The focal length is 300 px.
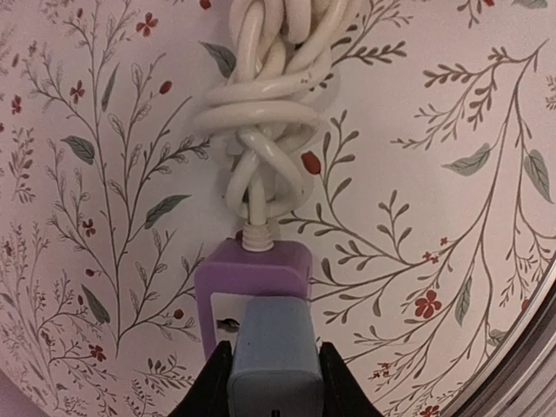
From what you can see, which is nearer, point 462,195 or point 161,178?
point 462,195

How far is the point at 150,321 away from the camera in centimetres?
16.9

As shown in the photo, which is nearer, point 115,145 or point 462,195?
point 462,195

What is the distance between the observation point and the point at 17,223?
0.596 feet

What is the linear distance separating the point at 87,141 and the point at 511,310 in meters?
0.274

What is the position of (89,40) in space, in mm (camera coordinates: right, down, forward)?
(-117, -103, 142)

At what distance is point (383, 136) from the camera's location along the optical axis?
0.126 meters

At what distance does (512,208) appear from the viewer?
0.392 ft

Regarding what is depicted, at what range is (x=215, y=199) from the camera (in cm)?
14.6

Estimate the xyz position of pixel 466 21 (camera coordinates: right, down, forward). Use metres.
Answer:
(0.095, -0.091, 0.107)

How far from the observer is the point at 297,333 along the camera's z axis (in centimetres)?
8.8

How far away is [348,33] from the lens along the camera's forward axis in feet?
0.392

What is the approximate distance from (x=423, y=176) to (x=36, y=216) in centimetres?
25.5

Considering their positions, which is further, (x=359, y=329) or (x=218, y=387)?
(x=359, y=329)

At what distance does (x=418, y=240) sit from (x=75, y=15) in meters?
0.251

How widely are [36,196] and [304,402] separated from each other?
0.219m

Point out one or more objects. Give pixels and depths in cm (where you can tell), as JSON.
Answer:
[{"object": "white cord", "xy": [265, 114]}, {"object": "blue-grey plug", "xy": [274, 352], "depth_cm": 7.7}]

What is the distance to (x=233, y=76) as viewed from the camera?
3.90 inches
